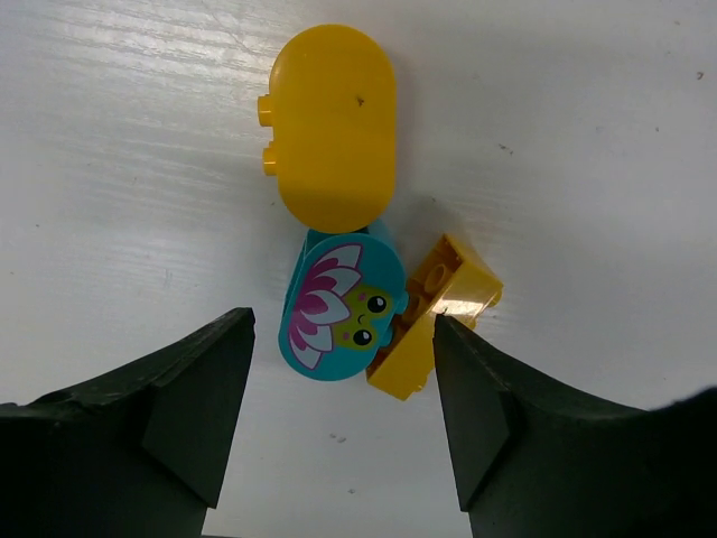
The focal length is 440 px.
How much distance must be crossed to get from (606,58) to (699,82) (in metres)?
0.040

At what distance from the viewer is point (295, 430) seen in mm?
224

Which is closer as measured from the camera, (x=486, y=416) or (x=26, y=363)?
(x=486, y=416)

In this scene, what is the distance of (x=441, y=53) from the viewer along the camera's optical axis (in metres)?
0.159

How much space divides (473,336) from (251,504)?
19.1 centimetres

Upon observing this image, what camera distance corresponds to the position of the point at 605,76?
0.166 metres

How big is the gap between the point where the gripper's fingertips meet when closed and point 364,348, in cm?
2.6

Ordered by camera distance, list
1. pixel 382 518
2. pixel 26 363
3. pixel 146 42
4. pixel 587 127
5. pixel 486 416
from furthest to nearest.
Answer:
pixel 382 518, pixel 26 363, pixel 587 127, pixel 146 42, pixel 486 416

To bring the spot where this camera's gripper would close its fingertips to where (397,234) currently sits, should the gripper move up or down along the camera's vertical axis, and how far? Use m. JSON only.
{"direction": "up", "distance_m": 0.033}

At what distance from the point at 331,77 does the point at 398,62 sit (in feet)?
0.132

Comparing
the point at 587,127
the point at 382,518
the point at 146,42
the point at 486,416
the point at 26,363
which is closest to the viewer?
the point at 486,416

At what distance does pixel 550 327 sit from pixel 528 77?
0.113 m

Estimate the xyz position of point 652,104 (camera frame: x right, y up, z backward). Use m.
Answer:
(0.116, 0.066, -0.171)

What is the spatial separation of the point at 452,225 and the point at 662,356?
136 mm

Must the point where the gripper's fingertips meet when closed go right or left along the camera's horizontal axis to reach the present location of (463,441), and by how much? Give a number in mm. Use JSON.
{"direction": "right", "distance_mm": 31}

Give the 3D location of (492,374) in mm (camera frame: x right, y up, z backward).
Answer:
(28, -21, -91)

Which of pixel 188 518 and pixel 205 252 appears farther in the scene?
pixel 205 252

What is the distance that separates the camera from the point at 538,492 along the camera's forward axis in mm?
66

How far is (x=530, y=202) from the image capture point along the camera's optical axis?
18.4 centimetres

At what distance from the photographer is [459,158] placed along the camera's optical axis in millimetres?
174

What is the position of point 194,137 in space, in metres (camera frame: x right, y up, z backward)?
(-0.062, 0.051, -0.164)

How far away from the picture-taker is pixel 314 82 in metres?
0.131

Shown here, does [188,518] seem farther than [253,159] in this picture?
No

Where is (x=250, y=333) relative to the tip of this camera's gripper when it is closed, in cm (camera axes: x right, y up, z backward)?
(-3.1, -0.4, -0.2)

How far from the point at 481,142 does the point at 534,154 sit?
23mm

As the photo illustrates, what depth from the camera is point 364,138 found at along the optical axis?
0.454ft

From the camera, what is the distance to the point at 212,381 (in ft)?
0.364
